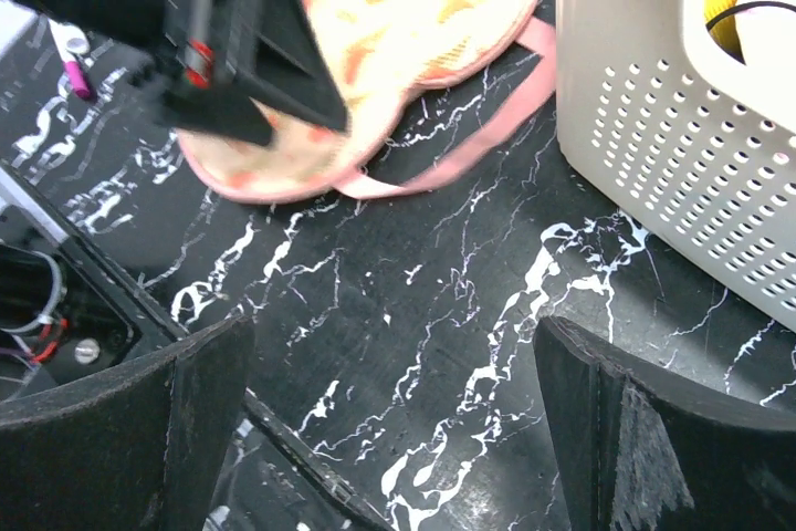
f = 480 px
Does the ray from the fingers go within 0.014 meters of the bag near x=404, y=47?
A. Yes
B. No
B
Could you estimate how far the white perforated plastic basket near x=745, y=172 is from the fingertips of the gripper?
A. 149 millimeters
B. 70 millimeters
A
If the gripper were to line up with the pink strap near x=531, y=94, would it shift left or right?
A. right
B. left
A
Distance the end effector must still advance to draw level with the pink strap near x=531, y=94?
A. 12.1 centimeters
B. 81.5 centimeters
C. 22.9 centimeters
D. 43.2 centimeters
C
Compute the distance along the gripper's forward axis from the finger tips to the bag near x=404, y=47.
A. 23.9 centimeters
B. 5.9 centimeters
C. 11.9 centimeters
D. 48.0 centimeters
A
